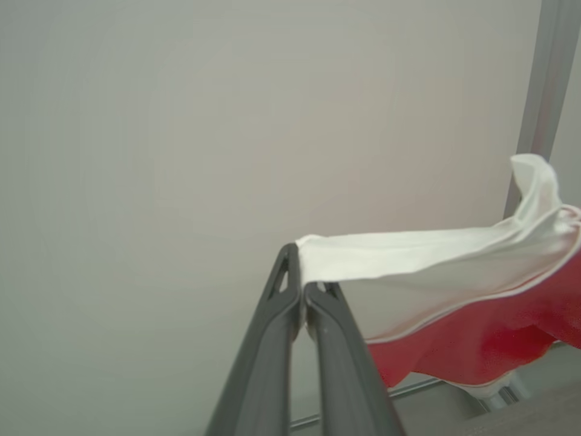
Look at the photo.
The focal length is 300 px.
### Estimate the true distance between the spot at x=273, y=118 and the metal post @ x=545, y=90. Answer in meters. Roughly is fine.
roughly 0.35 m

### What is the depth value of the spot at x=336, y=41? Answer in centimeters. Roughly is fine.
roughly 30 cm

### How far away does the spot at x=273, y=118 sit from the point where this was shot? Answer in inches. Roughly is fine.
roughly 13 in

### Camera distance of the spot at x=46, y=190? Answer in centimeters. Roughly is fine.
roughly 32 cm

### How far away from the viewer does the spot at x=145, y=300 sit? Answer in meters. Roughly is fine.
roughly 0.39 m

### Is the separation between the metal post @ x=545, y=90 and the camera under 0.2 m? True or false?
false

